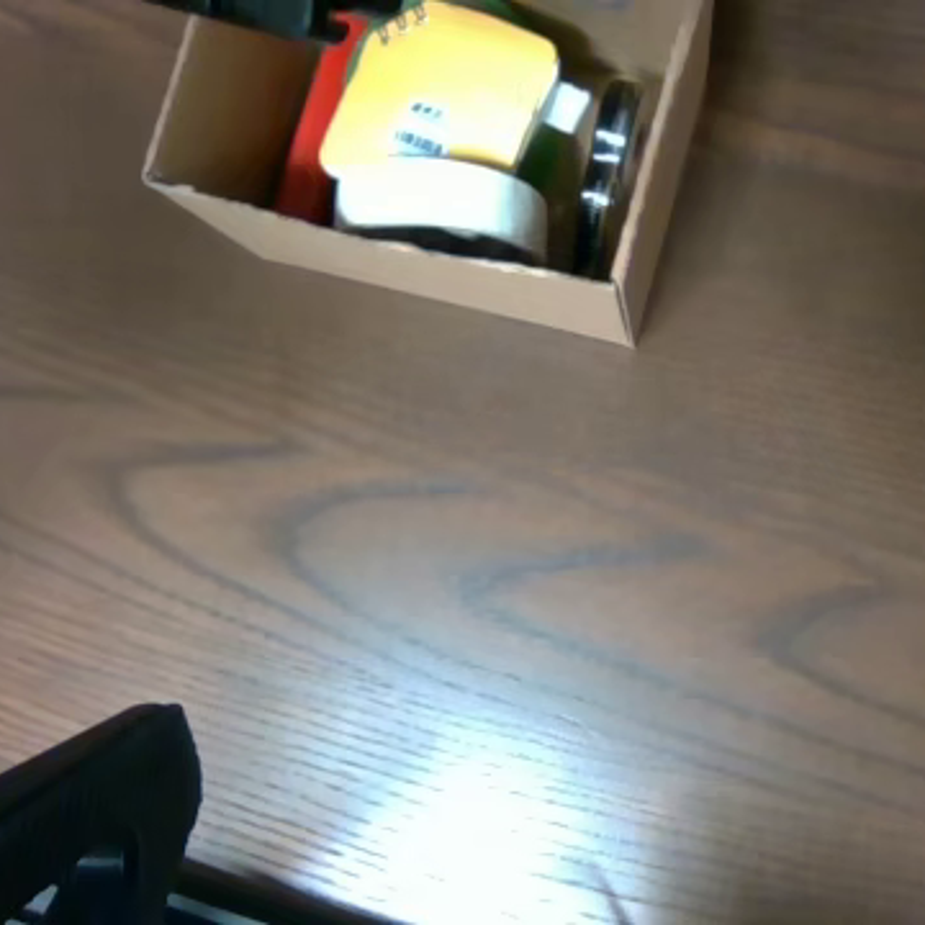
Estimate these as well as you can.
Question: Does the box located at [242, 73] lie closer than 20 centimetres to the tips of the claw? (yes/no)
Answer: No.

